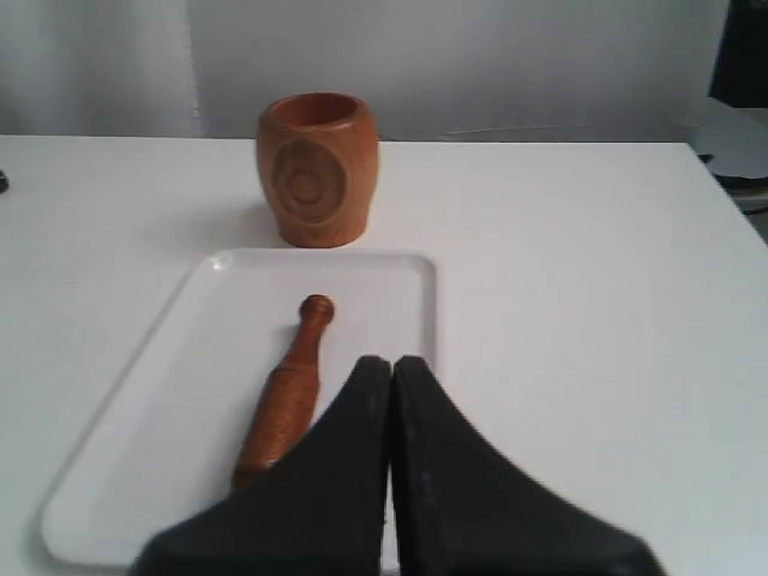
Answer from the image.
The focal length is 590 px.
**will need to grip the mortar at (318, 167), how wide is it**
around 10.4 centimeters

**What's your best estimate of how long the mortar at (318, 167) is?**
around 14.7 centimeters

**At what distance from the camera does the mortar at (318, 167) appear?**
around 48.1 centimeters

